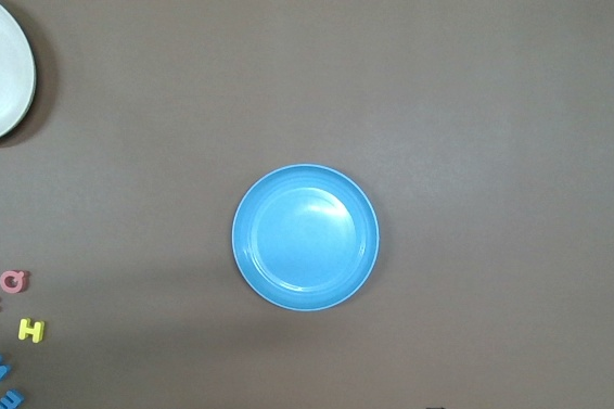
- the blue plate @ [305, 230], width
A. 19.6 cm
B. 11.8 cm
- A. 19.6 cm
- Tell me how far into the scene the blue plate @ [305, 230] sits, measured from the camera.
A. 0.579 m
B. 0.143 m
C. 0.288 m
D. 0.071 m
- A. 0.579 m
